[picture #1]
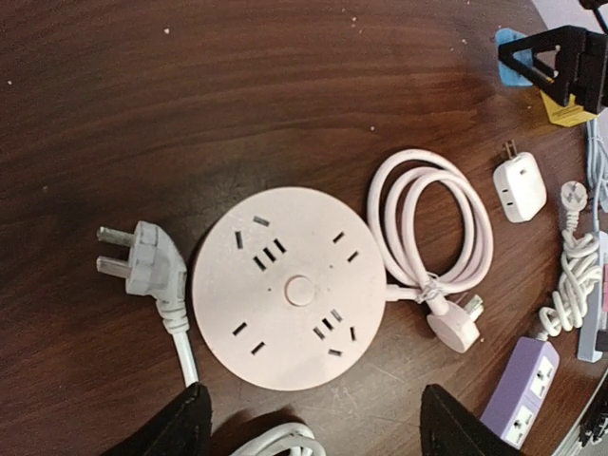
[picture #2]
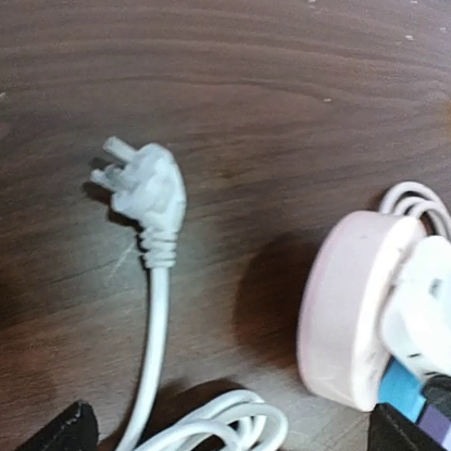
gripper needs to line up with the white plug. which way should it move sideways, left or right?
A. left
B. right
A. left
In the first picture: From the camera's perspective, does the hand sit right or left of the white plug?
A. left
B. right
A. left
